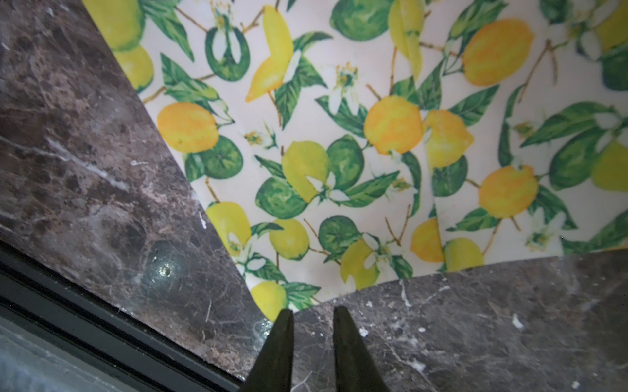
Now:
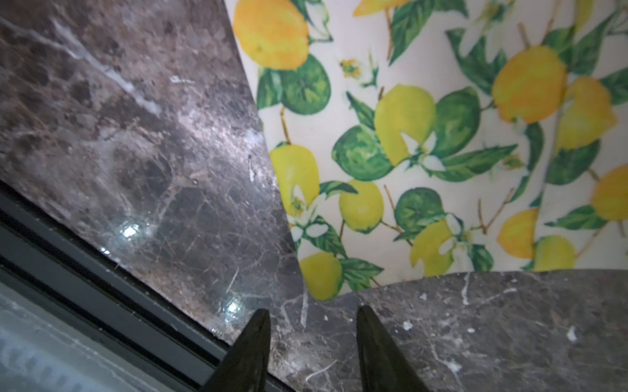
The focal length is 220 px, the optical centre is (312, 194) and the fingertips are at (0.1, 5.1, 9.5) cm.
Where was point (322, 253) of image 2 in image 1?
[266, 281]
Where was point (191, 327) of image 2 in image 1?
[184, 355]
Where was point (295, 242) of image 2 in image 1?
[242, 276]
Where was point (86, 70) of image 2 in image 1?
[73, 168]
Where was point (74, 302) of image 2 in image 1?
[92, 345]
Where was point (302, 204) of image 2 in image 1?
[238, 246]
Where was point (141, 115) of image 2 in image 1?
[116, 192]
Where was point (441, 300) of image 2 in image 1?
[385, 305]
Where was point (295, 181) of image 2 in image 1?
[228, 229]
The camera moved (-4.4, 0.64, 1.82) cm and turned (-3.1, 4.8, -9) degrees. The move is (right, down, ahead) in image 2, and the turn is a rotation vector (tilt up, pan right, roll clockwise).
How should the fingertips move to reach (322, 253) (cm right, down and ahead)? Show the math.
Same point in image 1: (266, 281)
Lens distortion: small
Without the rotation = (266, 281) rotated by (3.1, -4.8, 9) degrees = (235, 260)
Shift in x = 235 − 322 = -87 px
Pixels from centre = 235 − 312 = -77 px
Depth = (focal length × move right − pixels from centre × move ahead) ÷ shift = (220 × (-4.4) − (-77) × 1.82) ÷ (-87) = (-968 − (-140.14)) ÷ (-87) = -827.86 ÷ (-87) = 9.5 cm
Right of the camera ≈ 0.4 cm
Down from the camera ≈ 2.3 cm
From the fingertips = (right, down, depth) − fingertips = (0.4, 2.3, 9.5) − (0.1, 5.1, 9.5) = (0.3, -2.8, 0.0) cm
Would closing now pinch that exact spot? no
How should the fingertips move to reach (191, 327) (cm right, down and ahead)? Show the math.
Same point in image 1: (184, 355)
Lens distortion: small
Without the rotation = (184, 355) rotated by (3.1, -4.8, 9) degrees = (139, 323)
Shift in x = 139 − 191 = -52 px
Pixels from centre = 139 − 312 = -173 px
Depth = (focal length × move right − pixels from centre × move ahead) ÷ shift = (220 × (-4.4) − (-173) × 1.82) ÷ (-52) = (-968 − (-314.86)) ÷ (-52) = -653.14 ÷ (-52) = 12.6 cm
Right of the camera ≈ -7.0 cm
Down from the camera ≈ 7.1 cm
From the fingertips = (right, down, depth) − fingertips = (-7.0, 7.1, 12.6) − (0.1, 5.1, 9.5) = (-7.1, 2.0, 3.1) cm
Would closing now pinch that exact spot? no
